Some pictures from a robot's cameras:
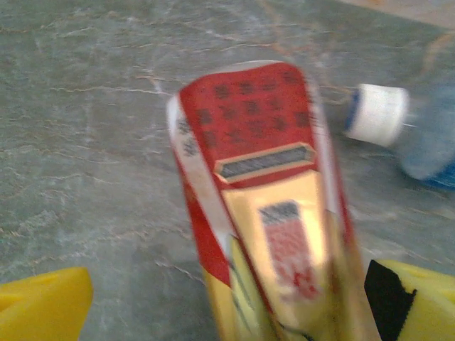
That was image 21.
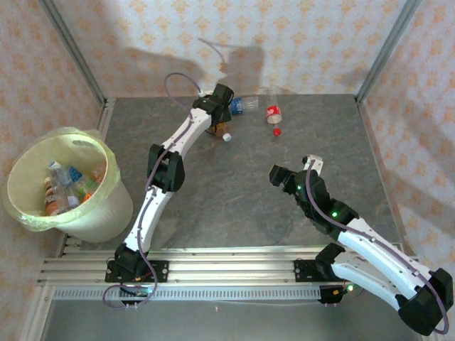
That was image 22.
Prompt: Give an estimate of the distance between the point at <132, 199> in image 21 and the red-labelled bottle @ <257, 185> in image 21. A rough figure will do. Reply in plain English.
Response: distance from the point at <132, 199> in image 21 to the red-labelled bottle @ <257, 185> in image 21 is roughly 9 centimetres

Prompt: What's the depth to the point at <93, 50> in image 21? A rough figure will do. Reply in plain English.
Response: The estimated depth of the point at <93, 50> in image 21 from the camera is 18 centimetres.

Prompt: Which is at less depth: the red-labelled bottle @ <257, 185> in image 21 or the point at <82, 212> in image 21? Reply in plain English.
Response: Between the point at <82, 212> in image 21 and the red-labelled bottle @ <257, 185> in image 21, the nearer to the camera turns out to be the red-labelled bottle @ <257, 185> in image 21.

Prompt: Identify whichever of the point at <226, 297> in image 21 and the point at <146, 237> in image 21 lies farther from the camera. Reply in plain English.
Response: Seen from the camera, of the point at <226, 297> in image 21 and the point at <146, 237> in image 21 the further one is the point at <146, 237> in image 21.

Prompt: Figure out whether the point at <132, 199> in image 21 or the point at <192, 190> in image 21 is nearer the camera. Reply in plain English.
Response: Between the point at <192, 190> in image 21 and the point at <132, 199> in image 21, the lens is nearest to the point at <192, 190> in image 21.

